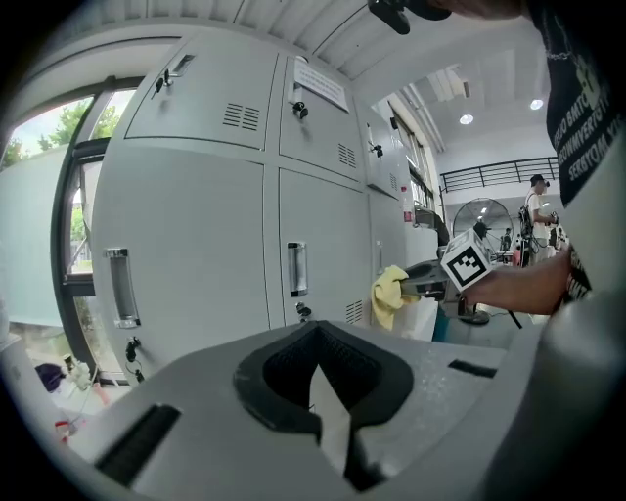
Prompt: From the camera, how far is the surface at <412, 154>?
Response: The depth is 328.4 cm.

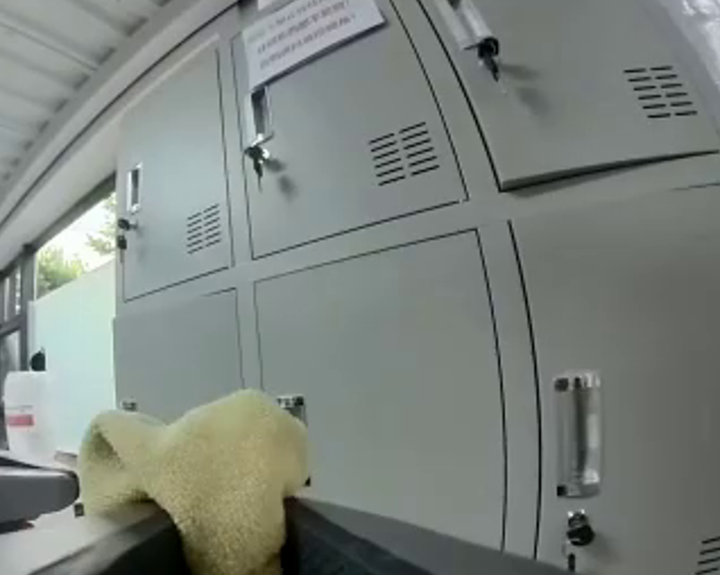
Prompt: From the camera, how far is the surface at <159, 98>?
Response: The depth is 56.6 cm.

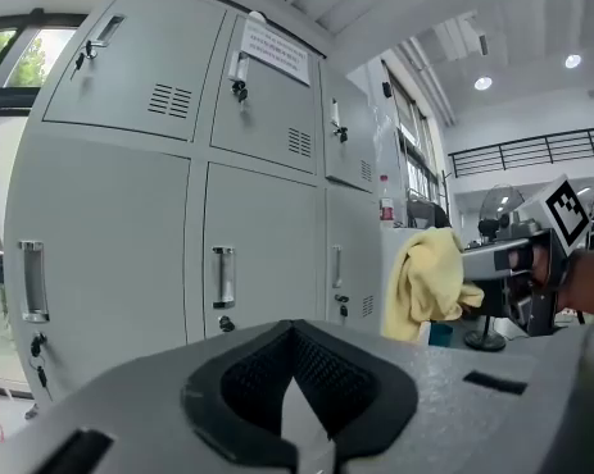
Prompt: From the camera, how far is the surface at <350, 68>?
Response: The depth is 128.4 cm.

